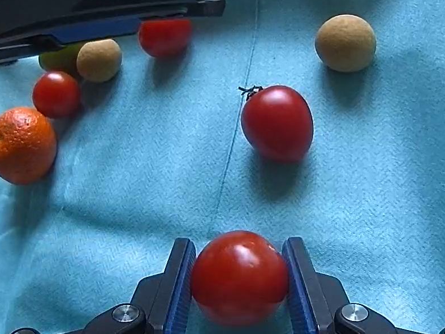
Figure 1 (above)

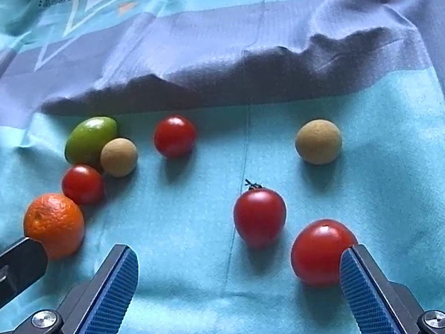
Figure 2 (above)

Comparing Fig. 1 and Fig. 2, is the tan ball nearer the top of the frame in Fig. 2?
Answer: No.
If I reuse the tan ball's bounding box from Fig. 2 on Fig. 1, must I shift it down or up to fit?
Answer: Up.
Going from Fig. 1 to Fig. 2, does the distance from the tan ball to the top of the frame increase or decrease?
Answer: Increase.
